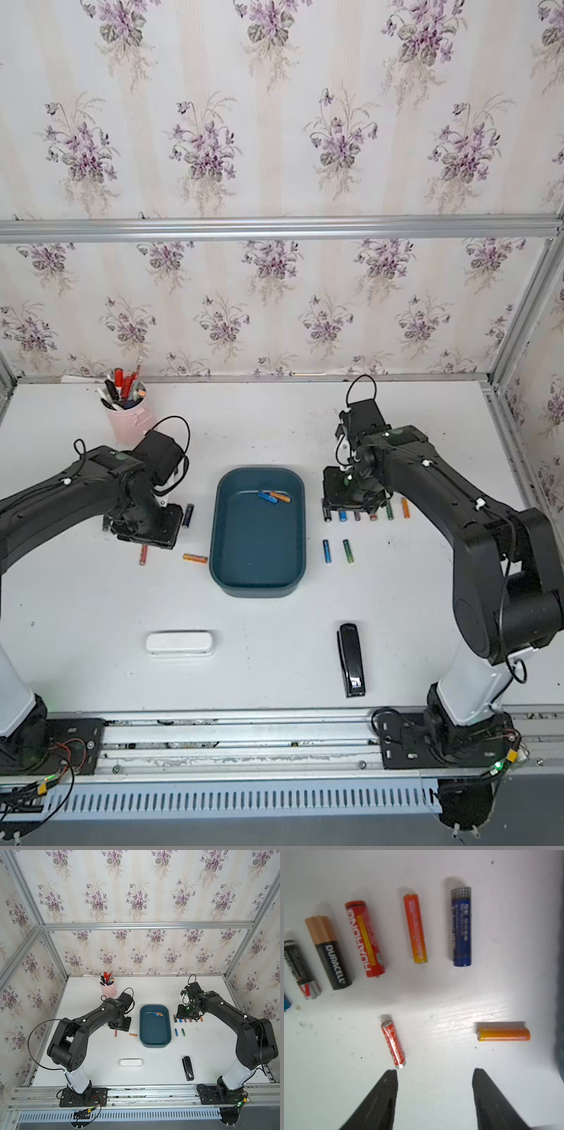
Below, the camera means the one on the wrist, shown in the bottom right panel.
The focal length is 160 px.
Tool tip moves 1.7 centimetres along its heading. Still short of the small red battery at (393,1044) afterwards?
Yes
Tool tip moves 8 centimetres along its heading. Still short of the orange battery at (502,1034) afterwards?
No
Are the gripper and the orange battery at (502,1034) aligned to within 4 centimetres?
No
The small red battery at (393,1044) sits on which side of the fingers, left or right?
Left
